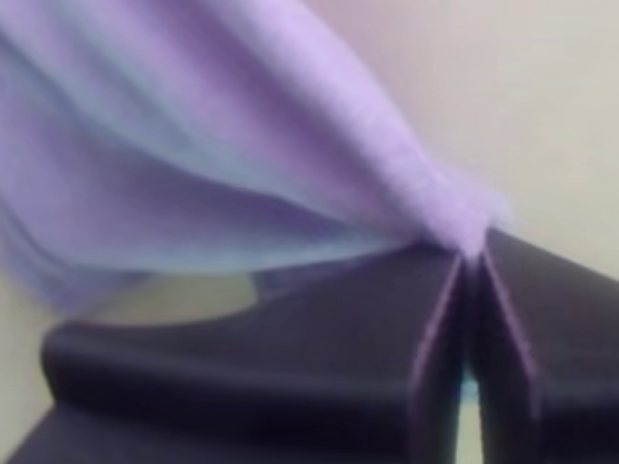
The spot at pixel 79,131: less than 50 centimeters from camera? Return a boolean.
True
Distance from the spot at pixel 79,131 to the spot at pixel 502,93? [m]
0.180
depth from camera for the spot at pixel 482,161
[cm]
21.4
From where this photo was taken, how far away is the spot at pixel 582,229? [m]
0.204
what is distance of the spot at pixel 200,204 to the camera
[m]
0.235
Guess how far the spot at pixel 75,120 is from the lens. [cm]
25.8
